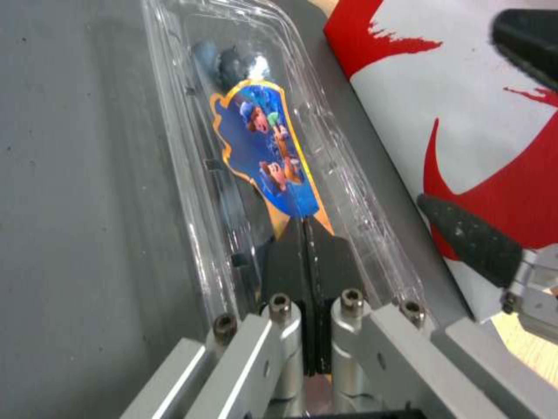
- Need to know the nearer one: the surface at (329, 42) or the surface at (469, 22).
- the surface at (469, 22)
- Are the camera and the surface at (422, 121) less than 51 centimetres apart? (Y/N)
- Y
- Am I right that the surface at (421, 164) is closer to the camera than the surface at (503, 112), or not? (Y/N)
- N
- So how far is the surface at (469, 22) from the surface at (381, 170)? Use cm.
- about 11.0 centimetres
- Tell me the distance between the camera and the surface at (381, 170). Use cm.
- about 27.1 centimetres
